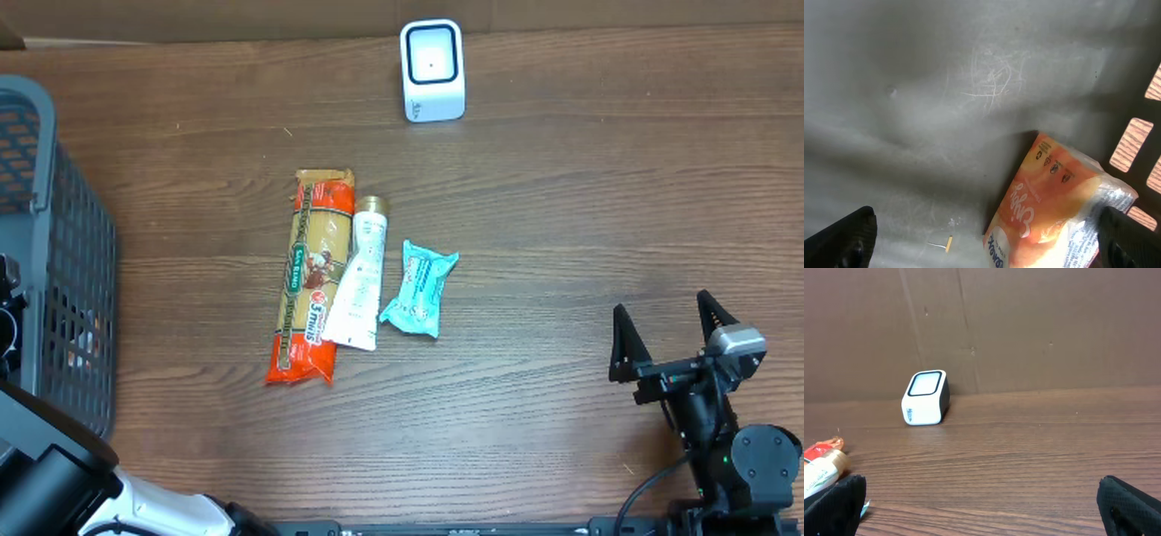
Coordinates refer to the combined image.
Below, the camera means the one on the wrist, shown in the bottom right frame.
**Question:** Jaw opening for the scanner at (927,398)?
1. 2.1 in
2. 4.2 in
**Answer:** 2

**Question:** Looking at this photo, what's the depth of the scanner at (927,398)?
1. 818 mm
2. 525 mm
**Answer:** 2

